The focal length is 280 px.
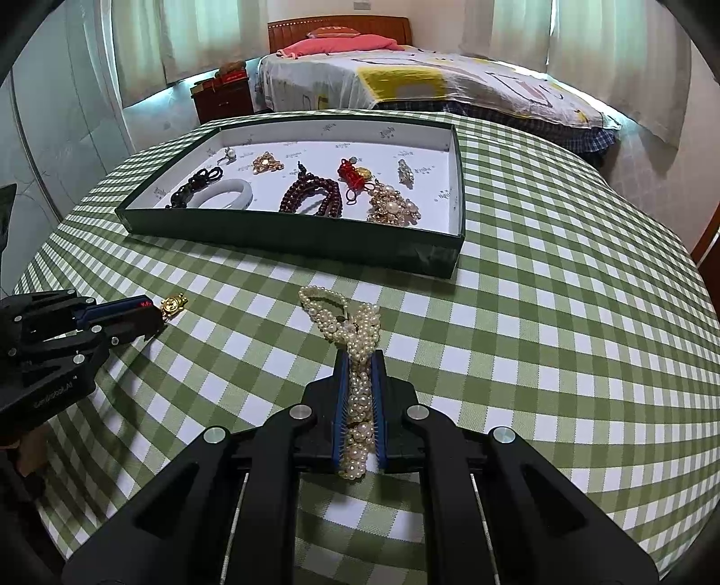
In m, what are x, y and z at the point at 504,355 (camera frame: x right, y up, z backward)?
(0.078, -0.036, -0.134)

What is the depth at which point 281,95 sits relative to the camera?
1134mm

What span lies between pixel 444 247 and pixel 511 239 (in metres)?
0.086

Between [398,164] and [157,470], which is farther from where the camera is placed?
[398,164]

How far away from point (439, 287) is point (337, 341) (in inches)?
2.78

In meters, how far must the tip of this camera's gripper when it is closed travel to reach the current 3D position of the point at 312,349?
0.030

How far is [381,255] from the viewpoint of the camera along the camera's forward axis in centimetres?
16.6

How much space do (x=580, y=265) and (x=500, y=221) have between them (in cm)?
7.9

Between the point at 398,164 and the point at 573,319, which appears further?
the point at 398,164

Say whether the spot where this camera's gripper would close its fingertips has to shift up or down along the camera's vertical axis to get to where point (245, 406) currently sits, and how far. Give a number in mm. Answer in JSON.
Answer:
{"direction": "down", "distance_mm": 22}

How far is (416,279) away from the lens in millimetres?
169

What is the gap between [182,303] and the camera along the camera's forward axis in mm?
161

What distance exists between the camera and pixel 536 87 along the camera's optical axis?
73.0cm

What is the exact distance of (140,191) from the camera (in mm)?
227

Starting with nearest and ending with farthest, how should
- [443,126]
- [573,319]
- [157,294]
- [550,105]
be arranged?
[573,319] < [157,294] < [443,126] < [550,105]

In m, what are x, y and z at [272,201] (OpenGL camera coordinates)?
(-0.078, 0.078, -0.228)

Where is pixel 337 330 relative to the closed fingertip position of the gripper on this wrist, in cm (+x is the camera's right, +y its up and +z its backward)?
(-1.3, 1.6, -1.2)

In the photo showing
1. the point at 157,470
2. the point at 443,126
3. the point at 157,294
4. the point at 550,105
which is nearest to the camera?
the point at 157,470

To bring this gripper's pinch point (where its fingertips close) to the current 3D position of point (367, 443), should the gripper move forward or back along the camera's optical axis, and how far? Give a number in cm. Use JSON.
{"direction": "back", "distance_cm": 2.6}

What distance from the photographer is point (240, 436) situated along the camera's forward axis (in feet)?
0.216

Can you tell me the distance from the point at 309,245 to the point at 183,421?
0.428 ft

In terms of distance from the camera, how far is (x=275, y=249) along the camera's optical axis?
0.187 m

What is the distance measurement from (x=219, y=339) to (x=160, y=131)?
107.53 inches

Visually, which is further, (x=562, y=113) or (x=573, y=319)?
(x=562, y=113)

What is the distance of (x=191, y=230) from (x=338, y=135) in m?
0.212

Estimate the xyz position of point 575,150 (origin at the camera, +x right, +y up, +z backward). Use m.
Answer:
(0.931, 0.606, -0.816)

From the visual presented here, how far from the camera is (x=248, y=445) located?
0.064 metres
